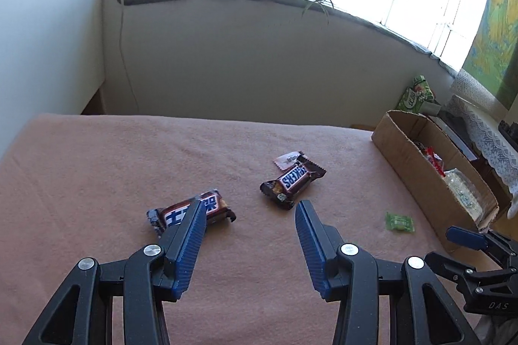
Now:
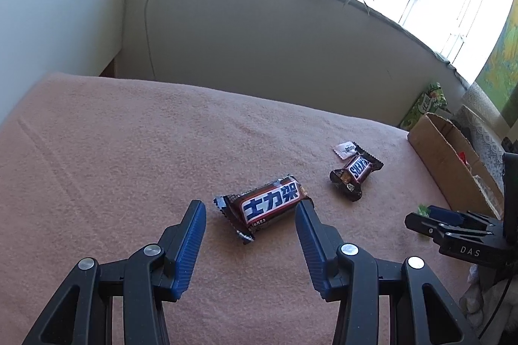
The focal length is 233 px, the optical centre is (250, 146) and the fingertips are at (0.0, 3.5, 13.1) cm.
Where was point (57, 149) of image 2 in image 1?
[41, 178]
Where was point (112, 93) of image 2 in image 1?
[83, 130]
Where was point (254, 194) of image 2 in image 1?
[174, 207]
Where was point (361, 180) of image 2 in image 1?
[295, 189]
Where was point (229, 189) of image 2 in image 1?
[163, 203]
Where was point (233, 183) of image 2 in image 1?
[167, 199]
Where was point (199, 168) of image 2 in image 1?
[142, 187]
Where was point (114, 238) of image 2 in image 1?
[77, 242]
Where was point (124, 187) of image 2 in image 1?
[86, 204]
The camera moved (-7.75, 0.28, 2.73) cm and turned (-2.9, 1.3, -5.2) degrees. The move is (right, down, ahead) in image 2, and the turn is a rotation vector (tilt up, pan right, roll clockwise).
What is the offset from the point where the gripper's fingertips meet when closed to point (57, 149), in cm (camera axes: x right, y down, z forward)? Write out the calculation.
Same point in image 1: (41, 178)
Lens distortion: too large to triangulate
Depth: about 15.5 cm
Right of the camera: about -17.4 cm
Down from the camera: about 0.3 cm
From the fingertips = (right, down, depth) - fingertips = (-17.4, 0.3, 15.5) - (0.0, 3.5, 13.1) = (-17.4, -3.2, 2.4) cm
Between the fingers? no
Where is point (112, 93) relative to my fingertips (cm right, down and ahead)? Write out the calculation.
Same point in image 1: (83, 130)
Lens distortion: too large to triangulate
Depth: about 22.7 cm
Right of the camera: about -15.7 cm
Down from the camera: about -6.0 cm
From the fingertips = (right, down, depth) - fingertips = (-15.7, -6.0, 22.7) - (0.0, 3.5, 13.1) = (-15.7, -9.5, 9.6) cm
Between the fingers? no
